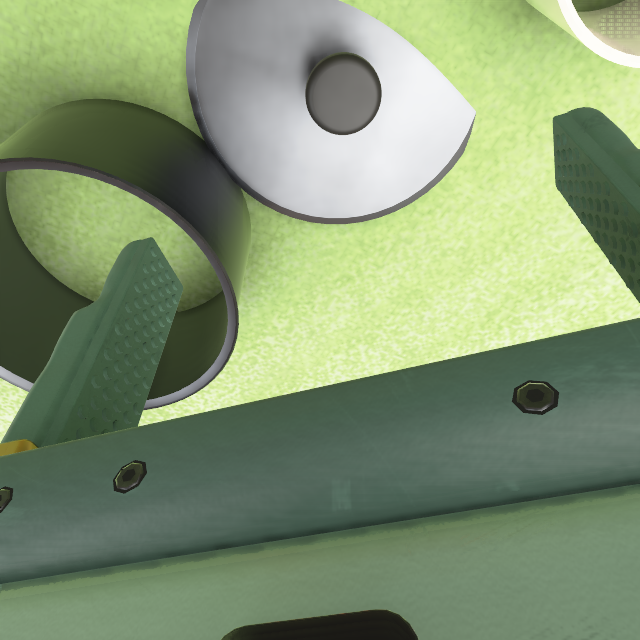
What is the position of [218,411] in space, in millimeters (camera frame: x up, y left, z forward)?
(-12, 14, 72)

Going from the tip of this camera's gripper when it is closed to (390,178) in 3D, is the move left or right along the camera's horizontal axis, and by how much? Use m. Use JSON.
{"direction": "right", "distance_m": 0.034}

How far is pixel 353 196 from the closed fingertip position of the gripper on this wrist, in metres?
0.178

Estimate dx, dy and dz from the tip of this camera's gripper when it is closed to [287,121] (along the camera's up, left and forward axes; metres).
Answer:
(0.079, 0.025, 0.145)

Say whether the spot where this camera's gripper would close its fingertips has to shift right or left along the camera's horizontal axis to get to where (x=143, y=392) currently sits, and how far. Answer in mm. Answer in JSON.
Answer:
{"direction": "left", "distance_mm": 51}

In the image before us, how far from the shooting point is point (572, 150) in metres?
0.120

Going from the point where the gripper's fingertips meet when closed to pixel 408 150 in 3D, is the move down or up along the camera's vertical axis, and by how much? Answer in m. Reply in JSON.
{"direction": "up", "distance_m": 0.067}

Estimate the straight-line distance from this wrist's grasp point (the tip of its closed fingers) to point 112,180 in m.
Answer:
0.131

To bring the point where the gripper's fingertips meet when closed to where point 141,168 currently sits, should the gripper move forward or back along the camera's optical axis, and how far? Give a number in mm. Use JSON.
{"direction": "forward", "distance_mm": 100}

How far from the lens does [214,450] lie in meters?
0.067

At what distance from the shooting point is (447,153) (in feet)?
1.012

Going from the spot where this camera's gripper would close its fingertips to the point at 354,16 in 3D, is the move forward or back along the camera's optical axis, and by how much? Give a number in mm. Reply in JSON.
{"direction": "forward", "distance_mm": 117}

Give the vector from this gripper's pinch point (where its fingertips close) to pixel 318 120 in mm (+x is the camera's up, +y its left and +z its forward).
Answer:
(70, 8, 119)

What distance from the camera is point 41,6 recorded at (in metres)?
0.265

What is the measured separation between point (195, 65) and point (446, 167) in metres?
0.150

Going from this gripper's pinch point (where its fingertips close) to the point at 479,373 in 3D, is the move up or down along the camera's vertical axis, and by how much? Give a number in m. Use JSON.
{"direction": "down", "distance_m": 0.037}

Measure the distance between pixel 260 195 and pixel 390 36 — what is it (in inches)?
4.37

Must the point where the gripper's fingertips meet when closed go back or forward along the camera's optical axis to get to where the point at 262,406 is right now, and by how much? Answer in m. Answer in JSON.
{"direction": "back", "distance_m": 0.079}

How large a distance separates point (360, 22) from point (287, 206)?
0.348ft

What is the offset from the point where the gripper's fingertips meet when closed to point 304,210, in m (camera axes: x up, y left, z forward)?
(0.037, 0.017, 0.177)
